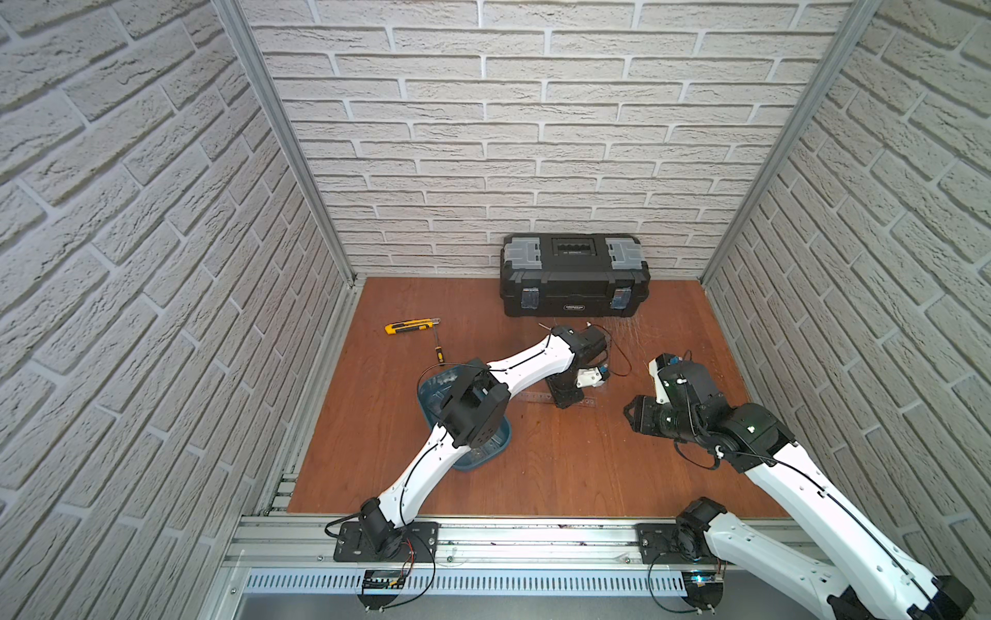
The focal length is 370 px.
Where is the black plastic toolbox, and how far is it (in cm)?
(569, 274), 99.5 cm
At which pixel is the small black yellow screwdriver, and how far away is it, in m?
(441, 356), 1.022 m
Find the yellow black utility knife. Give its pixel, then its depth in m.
(414, 324), 1.107 m
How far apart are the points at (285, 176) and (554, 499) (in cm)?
99.1
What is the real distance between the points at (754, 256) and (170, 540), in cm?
140.9
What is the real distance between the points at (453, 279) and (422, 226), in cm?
20.3
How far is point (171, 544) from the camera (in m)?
0.616
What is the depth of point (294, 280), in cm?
95.7
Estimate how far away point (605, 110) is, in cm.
86.4
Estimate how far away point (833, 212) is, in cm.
77.8
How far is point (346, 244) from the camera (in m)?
1.174
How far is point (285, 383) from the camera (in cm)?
92.4
